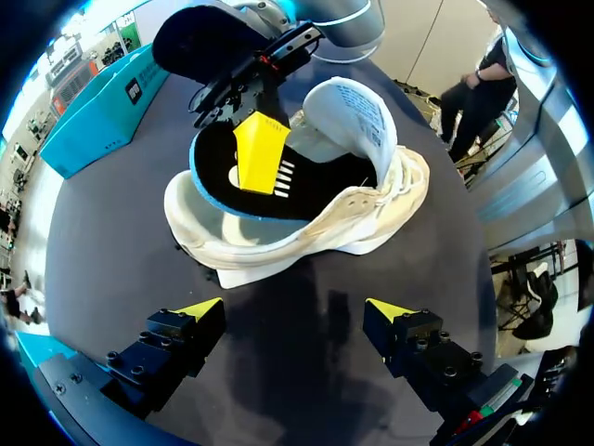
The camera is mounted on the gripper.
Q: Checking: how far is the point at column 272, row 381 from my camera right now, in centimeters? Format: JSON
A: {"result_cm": 16.0}
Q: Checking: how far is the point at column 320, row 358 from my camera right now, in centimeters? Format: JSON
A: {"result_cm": 17.3}
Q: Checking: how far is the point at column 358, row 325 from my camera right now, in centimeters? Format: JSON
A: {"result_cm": 18.7}
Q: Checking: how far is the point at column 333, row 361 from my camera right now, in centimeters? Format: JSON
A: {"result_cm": 17.2}
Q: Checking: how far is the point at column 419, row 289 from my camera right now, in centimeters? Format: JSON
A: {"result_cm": 20.3}
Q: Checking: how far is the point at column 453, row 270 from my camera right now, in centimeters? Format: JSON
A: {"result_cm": 21.3}
